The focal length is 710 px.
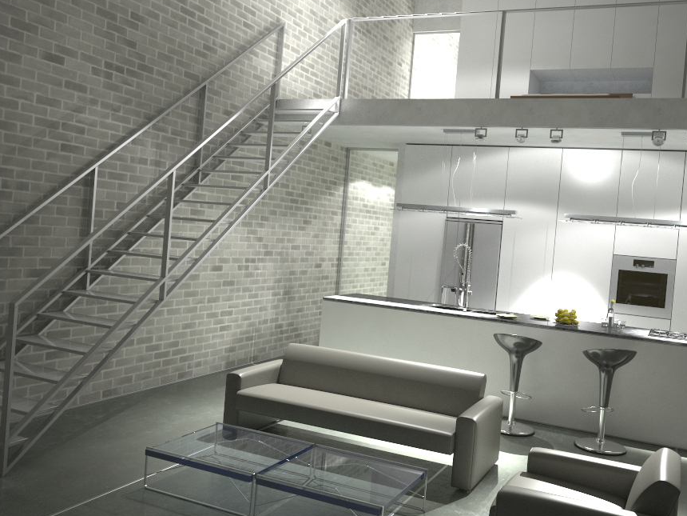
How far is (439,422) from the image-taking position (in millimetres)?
5179

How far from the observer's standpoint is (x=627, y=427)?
6633 millimetres

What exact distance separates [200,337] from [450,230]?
3.53m

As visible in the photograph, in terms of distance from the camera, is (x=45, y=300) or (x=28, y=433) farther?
(x=45, y=300)

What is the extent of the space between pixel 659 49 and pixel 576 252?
3.76 metres

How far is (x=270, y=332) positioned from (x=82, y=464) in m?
4.35

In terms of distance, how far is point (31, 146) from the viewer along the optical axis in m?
5.69

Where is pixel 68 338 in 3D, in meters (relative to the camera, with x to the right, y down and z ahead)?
(-2.38, 0.69, 6.22)

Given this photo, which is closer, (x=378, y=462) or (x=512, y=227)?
(x=378, y=462)

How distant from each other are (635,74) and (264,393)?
26.8 feet

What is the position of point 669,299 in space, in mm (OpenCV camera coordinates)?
(3812, 485, 8182)

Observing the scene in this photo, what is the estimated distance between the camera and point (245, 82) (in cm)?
821

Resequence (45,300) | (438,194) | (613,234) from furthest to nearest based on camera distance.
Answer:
(438,194) > (613,234) > (45,300)

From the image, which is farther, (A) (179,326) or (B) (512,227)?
(B) (512,227)

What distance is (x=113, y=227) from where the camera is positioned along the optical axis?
6570mm

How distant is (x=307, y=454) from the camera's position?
472 cm

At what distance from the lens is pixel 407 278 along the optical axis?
31.6ft

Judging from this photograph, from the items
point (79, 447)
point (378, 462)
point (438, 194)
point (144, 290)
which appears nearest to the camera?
point (378, 462)

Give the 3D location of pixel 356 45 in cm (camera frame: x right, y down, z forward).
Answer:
(20, -323, 1070)

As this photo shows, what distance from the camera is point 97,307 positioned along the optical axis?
6491 mm

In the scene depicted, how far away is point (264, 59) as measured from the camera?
27.9 ft

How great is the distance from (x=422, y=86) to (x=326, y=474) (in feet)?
31.3

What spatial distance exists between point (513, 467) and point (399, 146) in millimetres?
5193
